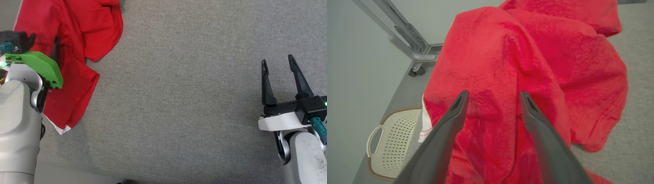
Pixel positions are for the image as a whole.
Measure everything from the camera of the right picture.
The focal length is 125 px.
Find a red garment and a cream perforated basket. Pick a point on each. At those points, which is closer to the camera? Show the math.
Red garment: pixel (518, 64), depth ≈ 12.0 cm
Cream perforated basket: pixel (390, 143), depth ≈ 49.7 cm
Compare the depths: 12.0 < 49.7
Closer: red garment
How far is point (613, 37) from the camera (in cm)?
17.4
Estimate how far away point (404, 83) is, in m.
0.76
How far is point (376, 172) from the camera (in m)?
0.40
